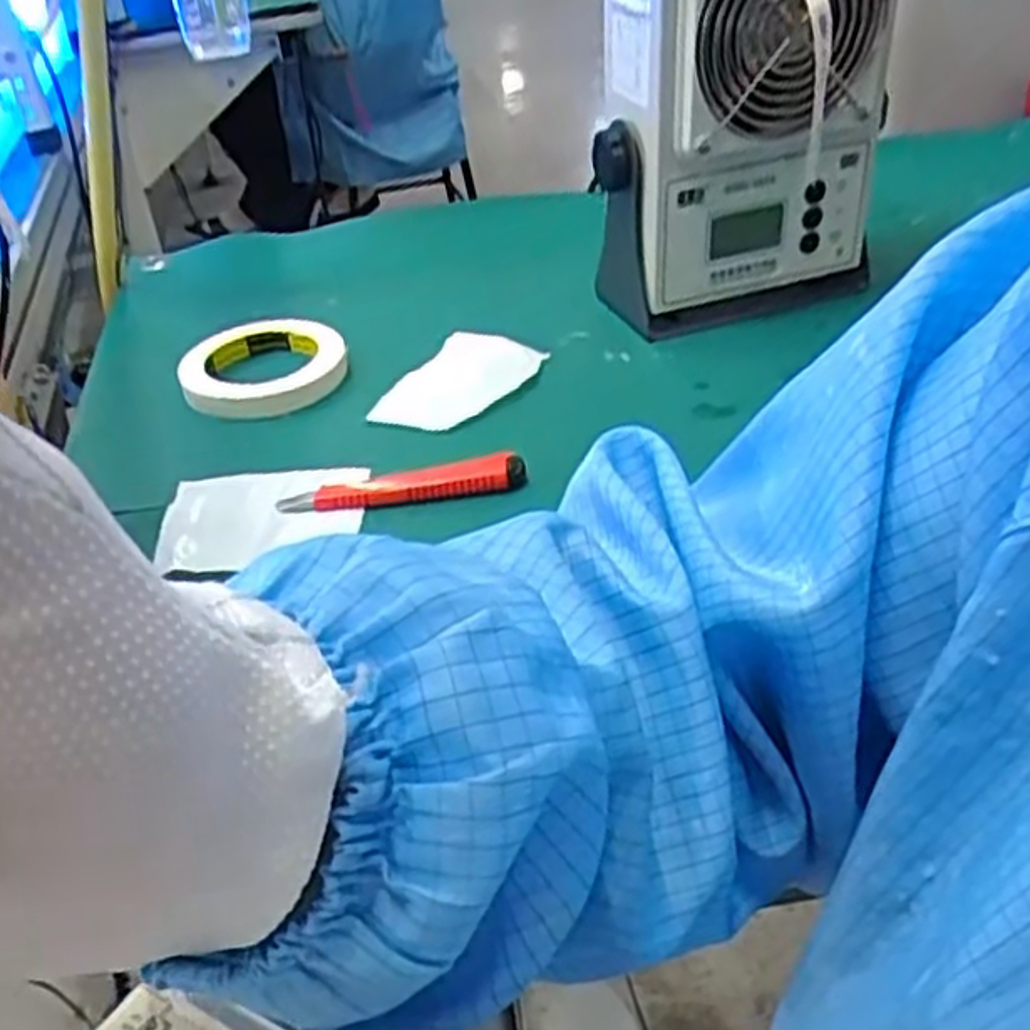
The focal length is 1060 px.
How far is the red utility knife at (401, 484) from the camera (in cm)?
57.2
